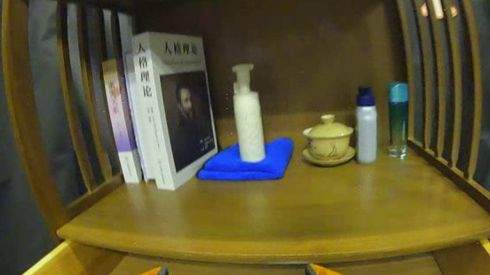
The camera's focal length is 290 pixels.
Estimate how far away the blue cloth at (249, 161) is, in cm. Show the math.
Actual size ≈ 15.0 cm
Endpoints: (202, 168), (290, 156)
Apparent size = √((290 - 202)² + (168 - 156)²) = 89 px
Distance = focal length × actual size / apparent size = 290 × 15.0 / 89 = 48.9 cm
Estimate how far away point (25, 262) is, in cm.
76.9
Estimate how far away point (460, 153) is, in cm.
31.2
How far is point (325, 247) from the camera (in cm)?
25.2
